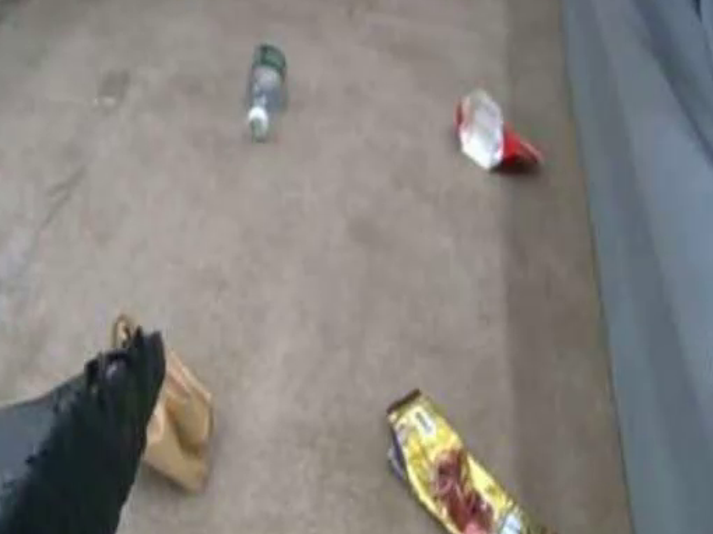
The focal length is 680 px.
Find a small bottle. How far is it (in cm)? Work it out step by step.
Location: (267, 95)
Endpoints: (267, 44), (267, 139)
Apparent size = 139 − 44 = 95 px
Real size ≈ 15.1 cm
Depth = focal length × real size ÷ apparent size = 680 × 15.1 ÷ 95 = 108.1 cm
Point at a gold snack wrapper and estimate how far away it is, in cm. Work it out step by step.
Location: (453, 487)
Endpoints: (437, 520), (488, 472)
Apparent size = √((488 − 437)² + (520 − 472)²) = 70 px
Real size ≈ 7.1 cm
Depth = focal length × real size ÷ apparent size = 680 × 7.1 ÷ 70 = 69.0 cm
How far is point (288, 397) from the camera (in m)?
0.773
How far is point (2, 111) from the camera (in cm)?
107.3
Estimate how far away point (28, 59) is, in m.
1.184
